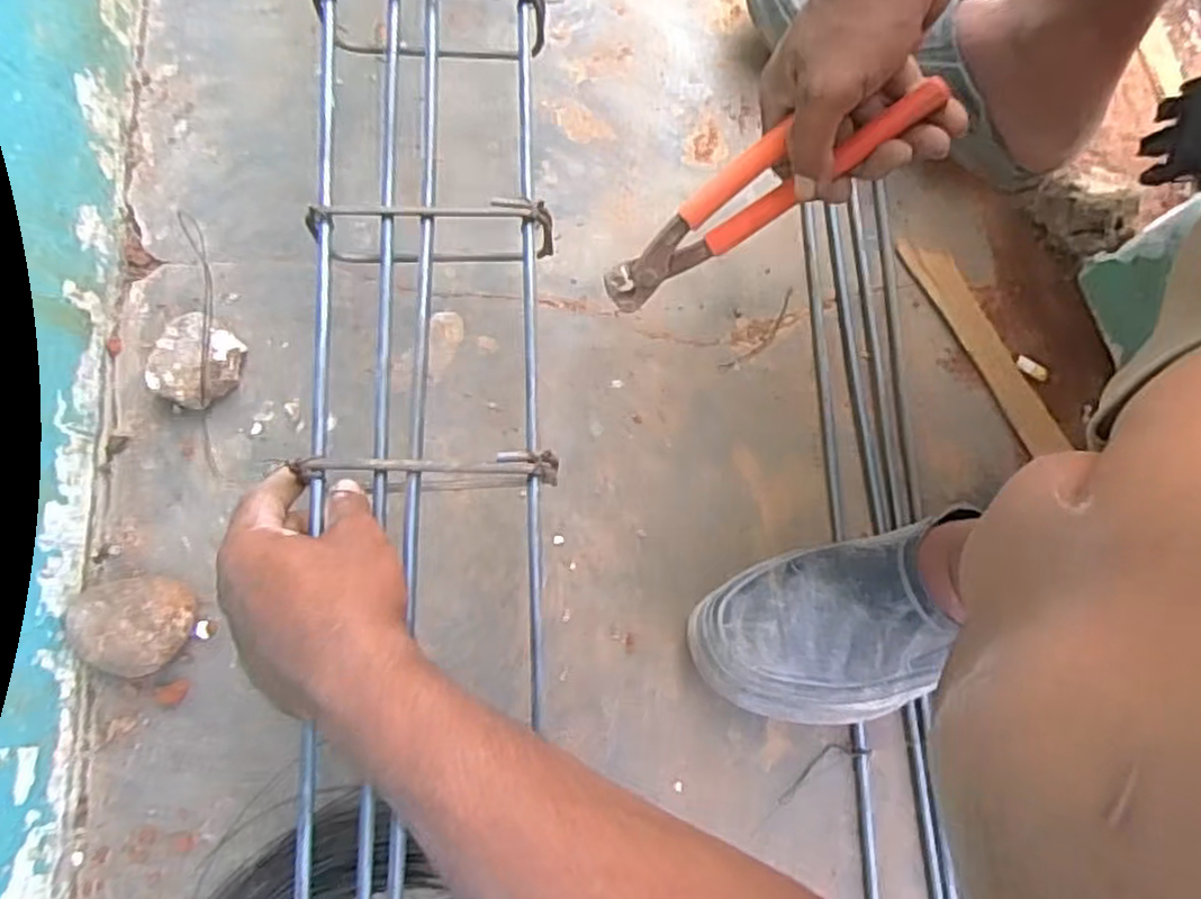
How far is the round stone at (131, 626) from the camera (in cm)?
52.7
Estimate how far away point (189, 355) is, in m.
0.543
